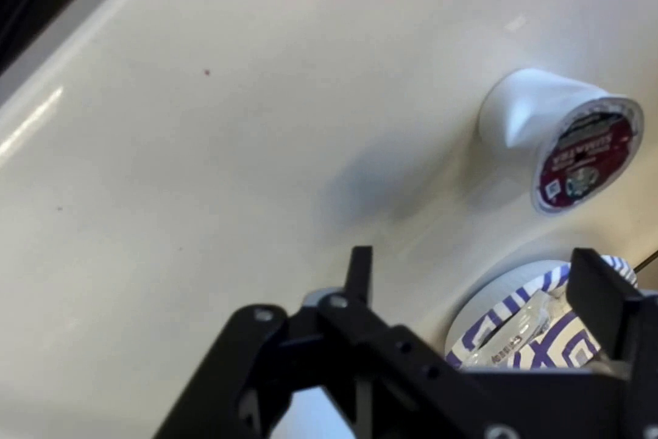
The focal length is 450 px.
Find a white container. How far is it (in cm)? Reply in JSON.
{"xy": [562, 127], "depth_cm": 15.6}
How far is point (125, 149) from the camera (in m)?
0.14
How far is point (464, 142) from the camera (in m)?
0.20
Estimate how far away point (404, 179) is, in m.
0.20
